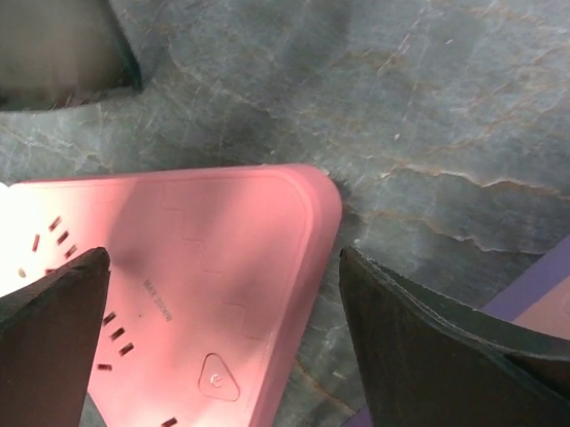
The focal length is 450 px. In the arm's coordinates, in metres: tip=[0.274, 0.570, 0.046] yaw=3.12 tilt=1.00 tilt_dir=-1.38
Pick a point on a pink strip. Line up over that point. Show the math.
Pink strip: at (246, 215)
Spot straight below the gripper: (224, 257)
Error right in the picture ≈ 0.011 m
Error up in the picture ≈ 0.013 m
Picture right, in the arm's axes = (cos(yaw), sin(yaw)) = (cos(3.12), sin(3.12)) = (-1.000, 0.022)
Picture up, in the arm's axes = (-sin(yaw), cos(yaw)) = (-0.022, -1.000)
Move = error right · picture right + error up · picture up = 0.011 · (-1.000, 0.022) + 0.013 · (-0.022, -1.000) = (-0.011, -0.013) m
Goal = tip + move = (0.274, 0.570) + (-0.011, -0.013) = (0.263, 0.557) m
Distance to move = √((-0.011)² + (-0.013)²) = 0.017 m
Lined up already (within 0.02 m)? 0.017 < 0.02, so yes
